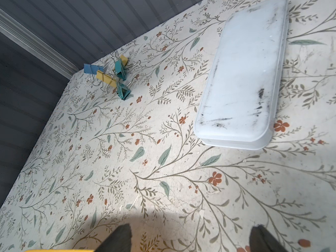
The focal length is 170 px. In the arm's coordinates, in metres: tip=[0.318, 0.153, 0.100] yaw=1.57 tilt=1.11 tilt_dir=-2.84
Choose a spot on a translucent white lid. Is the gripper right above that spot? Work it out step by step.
Translucent white lid: pixel (243, 75)
Where the gripper would land: (240, 242)
Offset right in the picture ≈ 0.038 m
Offset up in the picture ≈ 0.157 m
Picture right, in the arm's axes = (cos(yaw), sin(yaw)) = (cos(1.57), sin(1.57)) = (0.001, 1.000)
Picture up, in the arm's axes = (-sin(yaw), cos(yaw)) = (-1.000, 0.001)
Move = offset right * picture right + offset up * picture up = 0.038 * (0.001, 1.000) + 0.157 * (-1.000, 0.001) = (-0.157, 0.038) m
Goal = tip + move = (0.318, 0.153) + (-0.157, 0.038) = (0.161, 0.191) m
Distance to move = sqrt((-0.157)^2 + 0.038^2) = 0.162 m
Lined up (within 0.02 m)? 0.162 >= 0.02, so no
